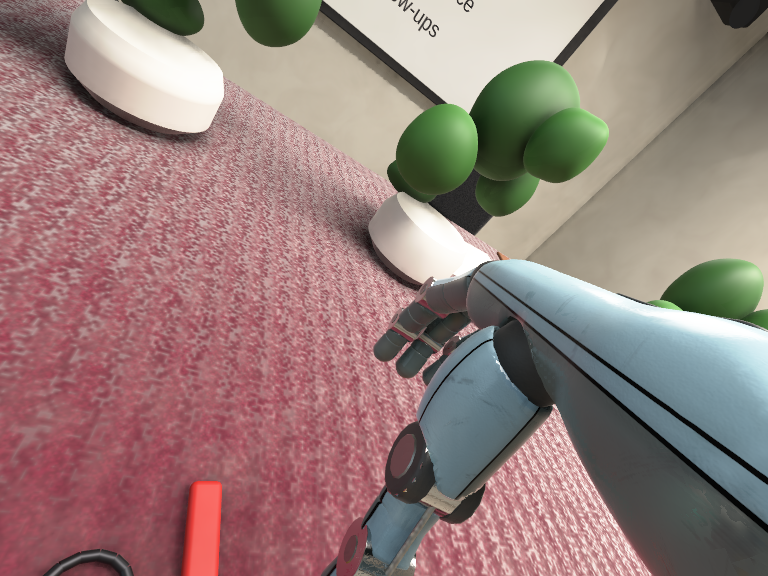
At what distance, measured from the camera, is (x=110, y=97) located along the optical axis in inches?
24.87

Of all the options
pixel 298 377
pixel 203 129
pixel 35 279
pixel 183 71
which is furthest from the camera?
pixel 203 129

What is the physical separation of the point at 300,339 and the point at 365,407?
0.445 feet

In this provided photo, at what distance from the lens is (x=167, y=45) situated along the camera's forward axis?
688 mm

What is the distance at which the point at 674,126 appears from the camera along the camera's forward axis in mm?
3498

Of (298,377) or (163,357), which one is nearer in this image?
(163,357)

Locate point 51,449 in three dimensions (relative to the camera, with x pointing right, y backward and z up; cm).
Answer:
(-26.5, -30.7, -12.9)

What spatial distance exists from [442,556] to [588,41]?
12.200ft

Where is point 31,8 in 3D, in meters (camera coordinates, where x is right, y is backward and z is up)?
(-0.688, -0.753, 0.545)

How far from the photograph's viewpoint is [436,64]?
2813mm

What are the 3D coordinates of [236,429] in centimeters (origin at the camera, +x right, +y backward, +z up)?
(-15.7, -41.1, -15.1)

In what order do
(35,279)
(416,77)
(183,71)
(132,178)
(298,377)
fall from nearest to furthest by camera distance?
(35,279) → (298,377) → (132,178) → (183,71) → (416,77)

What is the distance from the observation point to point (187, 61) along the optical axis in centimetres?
69.3

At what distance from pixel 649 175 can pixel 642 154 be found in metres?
0.280

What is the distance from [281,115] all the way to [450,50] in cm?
210.0

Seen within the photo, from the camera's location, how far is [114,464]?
0.325 m

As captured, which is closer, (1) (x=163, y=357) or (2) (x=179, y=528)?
(2) (x=179, y=528)

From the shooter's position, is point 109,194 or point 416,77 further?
point 416,77

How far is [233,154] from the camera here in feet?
2.751

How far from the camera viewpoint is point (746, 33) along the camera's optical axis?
3131 millimetres

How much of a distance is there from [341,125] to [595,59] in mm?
2107

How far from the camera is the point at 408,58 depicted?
2763 millimetres

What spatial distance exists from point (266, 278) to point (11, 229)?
0.296m
